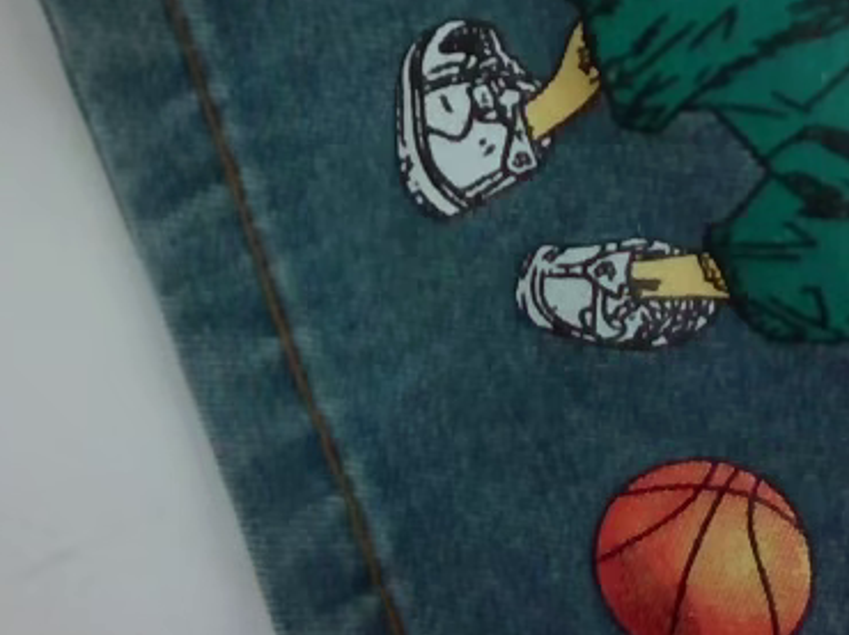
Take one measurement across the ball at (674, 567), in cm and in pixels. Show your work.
Real size ~ 2.7 cm
Endpoints: (595, 567), (811, 567)
Size in the image = 811 - 595 = 216 px
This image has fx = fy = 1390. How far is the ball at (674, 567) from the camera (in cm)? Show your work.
Depth = focal length * real size / size in the image = 1390 * 2.7 / 216 = 17.4 cm
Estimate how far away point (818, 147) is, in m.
0.177
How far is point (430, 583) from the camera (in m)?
0.189
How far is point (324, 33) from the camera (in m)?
0.186
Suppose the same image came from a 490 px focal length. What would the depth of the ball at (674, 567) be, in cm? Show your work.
Depth = focal length * real size / size in the image = 490 * 2.7 / 216 = 6.1 cm
